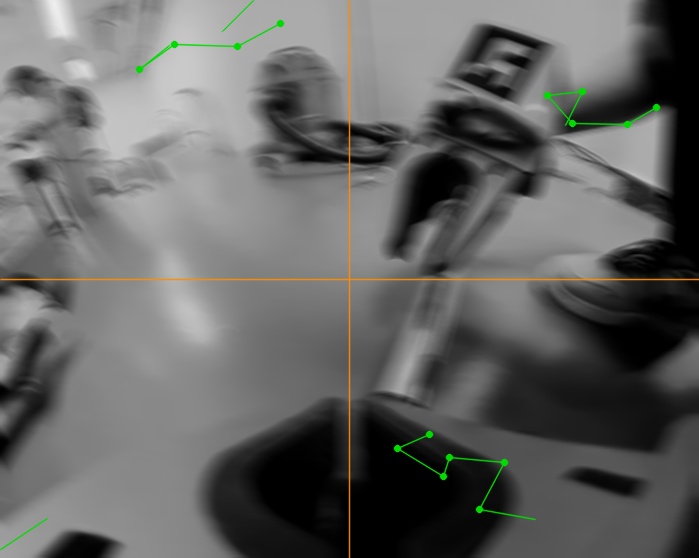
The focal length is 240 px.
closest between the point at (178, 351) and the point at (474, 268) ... The point at (178, 351).
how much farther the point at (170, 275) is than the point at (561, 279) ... 15.9 centimetres.
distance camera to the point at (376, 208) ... 51.8 centimetres.
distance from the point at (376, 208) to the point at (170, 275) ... 44.8 centimetres.
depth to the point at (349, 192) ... 61.0 centimetres.
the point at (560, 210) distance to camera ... 47.2 centimetres.
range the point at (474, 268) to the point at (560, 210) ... 40.1 centimetres.
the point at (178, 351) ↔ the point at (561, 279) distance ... 49.8 centimetres.
